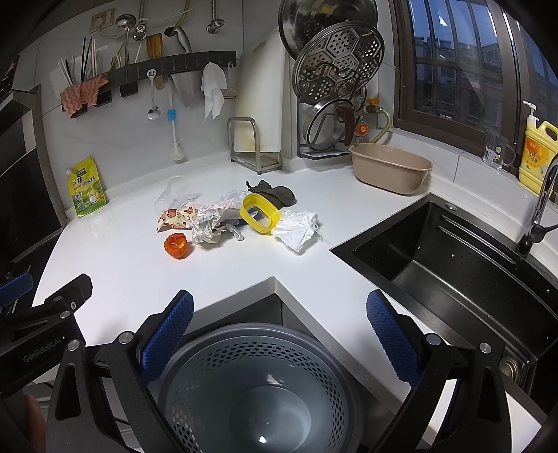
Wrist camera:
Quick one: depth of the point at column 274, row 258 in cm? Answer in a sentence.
It's 30.7 centimeters away.

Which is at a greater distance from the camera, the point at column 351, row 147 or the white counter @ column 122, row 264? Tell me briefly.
The point at column 351, row 147.

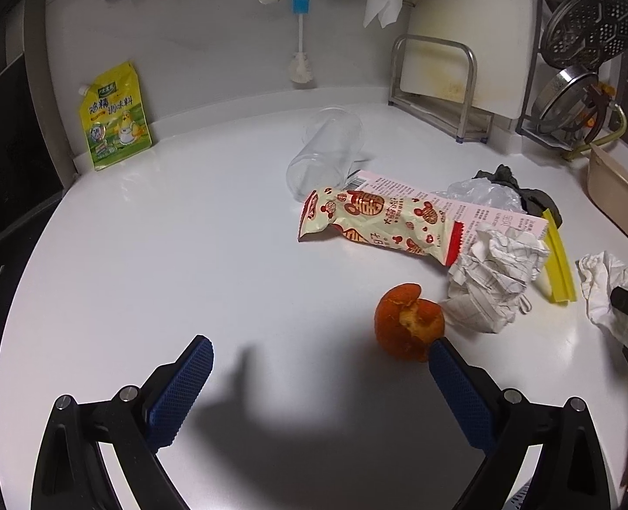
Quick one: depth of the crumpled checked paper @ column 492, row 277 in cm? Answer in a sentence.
It's 11.3 centimeters away.

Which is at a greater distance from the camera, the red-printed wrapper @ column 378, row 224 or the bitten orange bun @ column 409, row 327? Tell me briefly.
The red-printed wrapper.

